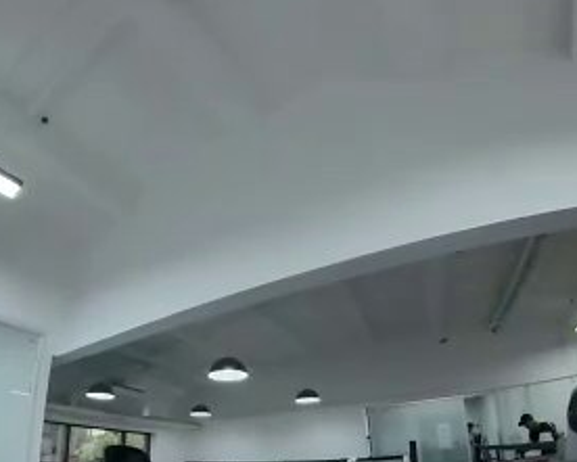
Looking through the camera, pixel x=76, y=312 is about 9 feet away.
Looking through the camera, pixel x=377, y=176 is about 7 feet away.
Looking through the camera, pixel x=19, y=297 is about 8 feet away.
